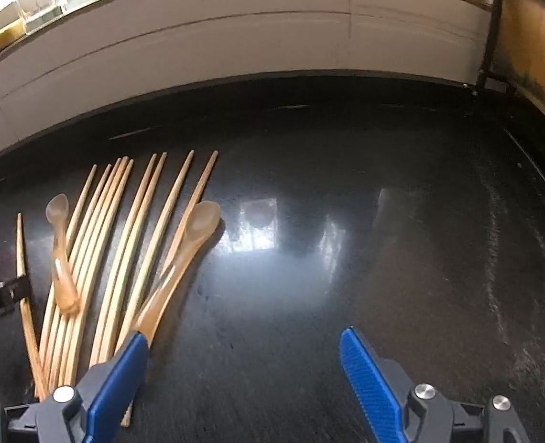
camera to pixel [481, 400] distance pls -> Around 12.6 cm
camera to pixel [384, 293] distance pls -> Around 17.9 cm
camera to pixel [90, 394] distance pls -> Around 5.8 cm
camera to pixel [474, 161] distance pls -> Around 27.1 cm
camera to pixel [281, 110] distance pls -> Around 32.4 cm
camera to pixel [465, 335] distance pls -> Around 15.6 cm
